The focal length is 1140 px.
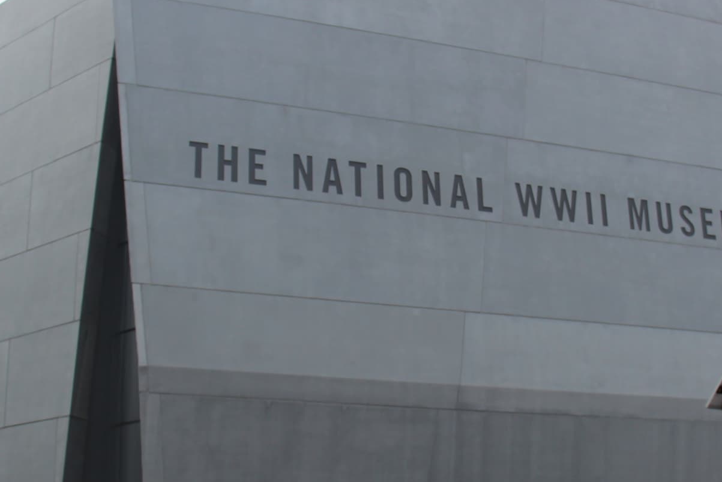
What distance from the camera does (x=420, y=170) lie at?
24035 mm

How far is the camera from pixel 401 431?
22.7 m

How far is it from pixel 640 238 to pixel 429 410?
6578 mm

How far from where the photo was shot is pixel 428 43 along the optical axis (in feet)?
81.7

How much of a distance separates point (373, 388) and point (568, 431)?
4.46m

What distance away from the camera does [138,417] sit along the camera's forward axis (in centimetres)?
2383

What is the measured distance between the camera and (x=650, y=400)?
2467cm

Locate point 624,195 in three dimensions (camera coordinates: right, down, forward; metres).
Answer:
(5.96, -1.02, 25.67)

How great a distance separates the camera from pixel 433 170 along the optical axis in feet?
79.1

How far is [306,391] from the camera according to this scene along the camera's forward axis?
2223cm

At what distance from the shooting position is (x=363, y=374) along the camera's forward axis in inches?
890

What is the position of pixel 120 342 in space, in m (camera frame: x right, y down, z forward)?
(-5.24, 2.24, 25.16)

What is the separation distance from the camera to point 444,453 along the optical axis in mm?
22914

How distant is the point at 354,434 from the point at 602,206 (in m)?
7.77

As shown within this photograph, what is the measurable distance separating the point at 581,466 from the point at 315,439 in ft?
19.3

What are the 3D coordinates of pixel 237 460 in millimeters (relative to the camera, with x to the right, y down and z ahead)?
(-2329, 4171, 21620)
